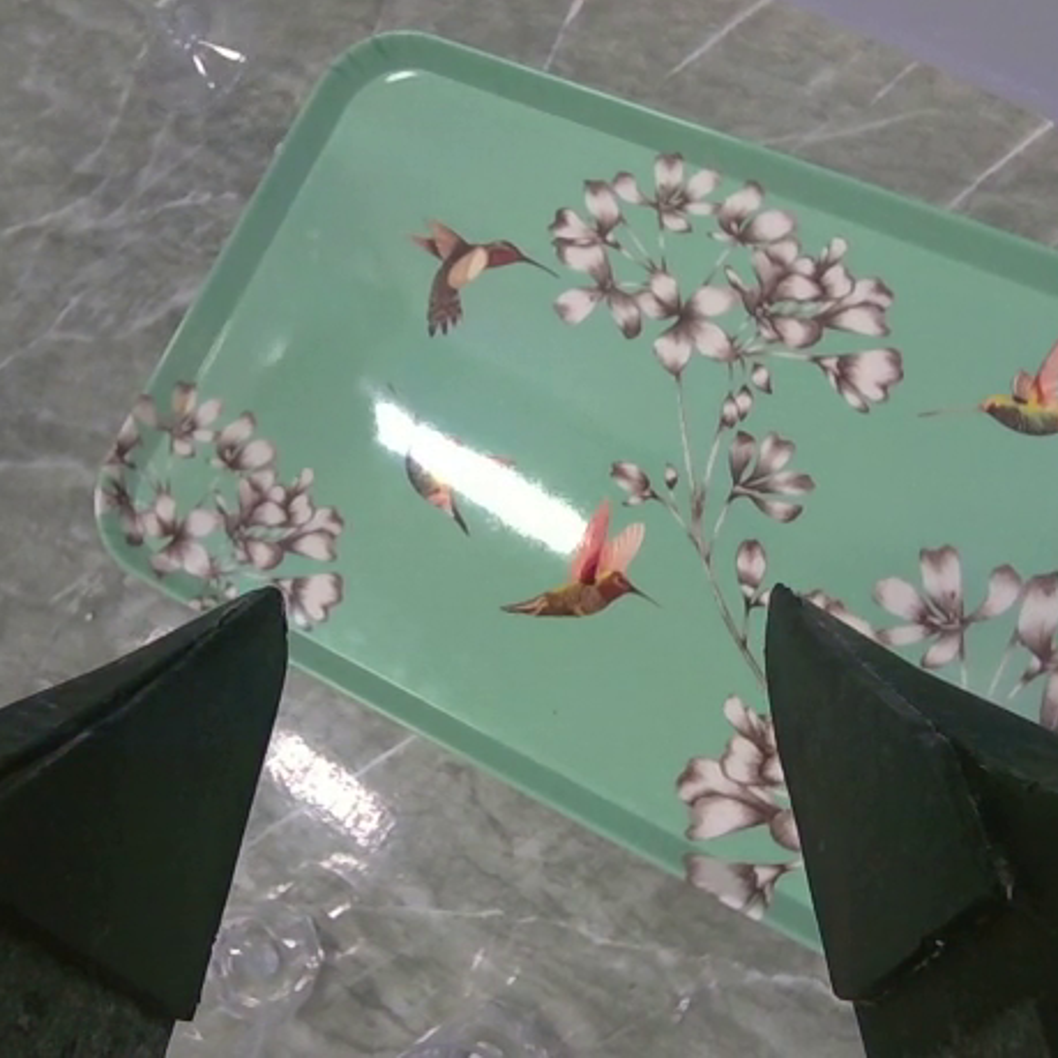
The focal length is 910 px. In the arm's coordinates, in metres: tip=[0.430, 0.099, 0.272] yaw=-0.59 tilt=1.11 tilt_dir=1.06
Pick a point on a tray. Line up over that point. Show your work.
Tray: at (388, 422)
Going straight down, the gripper lands at: (636, 671)
Gap right in the picture ≈ -0.116 m
Gap up in the picture ≈ 0.118 m
Picture right, in the arm's axes = (cos(yaw), sin(yaw)) = (cos(-0.59), sin(-0.59)) = (0.831, -0.556)
Picture up, in the arm's axes = (-sin(yaw), cos(yaw)) = (0.556, 0.831)
Move = gap right × picture right + gap up × picture up = -0.116 × (0.831, -0.556) + 0.118 × (0.556, 0.831) = (-0.031, 0.163) m
Target = tip + move = (0.430, 0.099) + (-0.031, 0.163) = (0.399, 0.262) m
Length of the move = √((-0.031)² + 0.163²) = 0.166 m
Lined up to begin with (within 0.02 m)? 0.166 ≥ 0.02, so no
